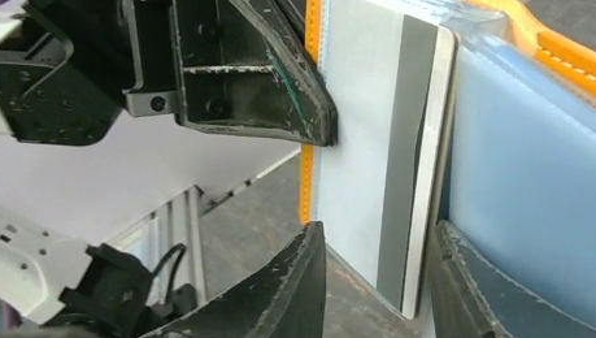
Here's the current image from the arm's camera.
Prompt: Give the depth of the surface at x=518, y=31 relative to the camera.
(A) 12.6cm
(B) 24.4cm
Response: (A) 12.6cm

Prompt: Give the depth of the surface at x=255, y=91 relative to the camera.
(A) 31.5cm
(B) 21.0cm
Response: (B) 21.0cm

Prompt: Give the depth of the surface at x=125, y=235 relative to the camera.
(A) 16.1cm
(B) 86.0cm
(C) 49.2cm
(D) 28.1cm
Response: (B) 86.0cm

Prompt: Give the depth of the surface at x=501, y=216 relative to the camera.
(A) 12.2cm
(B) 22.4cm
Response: (A) 12.2cm

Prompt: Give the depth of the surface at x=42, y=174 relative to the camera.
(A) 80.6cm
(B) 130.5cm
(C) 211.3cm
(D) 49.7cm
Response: (A) 80.6cm

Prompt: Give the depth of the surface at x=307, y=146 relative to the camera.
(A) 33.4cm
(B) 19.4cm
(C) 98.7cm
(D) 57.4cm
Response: (B) 19.4cm

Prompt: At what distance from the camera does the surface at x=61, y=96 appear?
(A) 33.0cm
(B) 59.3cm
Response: (A) 33.0cm

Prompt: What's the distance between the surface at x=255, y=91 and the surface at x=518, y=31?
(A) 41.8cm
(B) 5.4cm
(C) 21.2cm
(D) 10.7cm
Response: (D) 10.7cm

